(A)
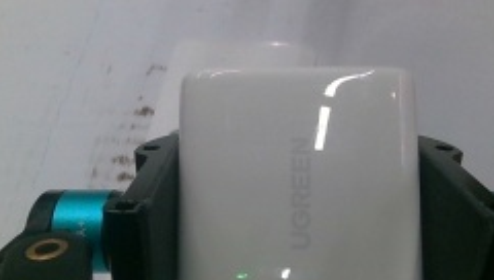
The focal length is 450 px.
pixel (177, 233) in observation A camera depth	93 mm.
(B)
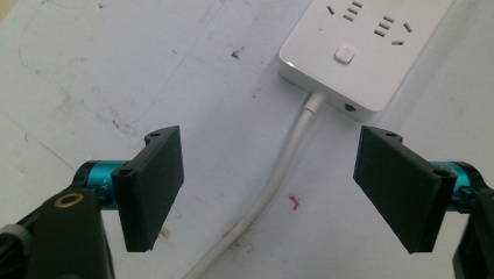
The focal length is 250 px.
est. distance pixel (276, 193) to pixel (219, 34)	151 mm.
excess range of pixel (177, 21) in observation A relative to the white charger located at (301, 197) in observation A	232 mm.
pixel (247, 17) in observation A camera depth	311 mm.
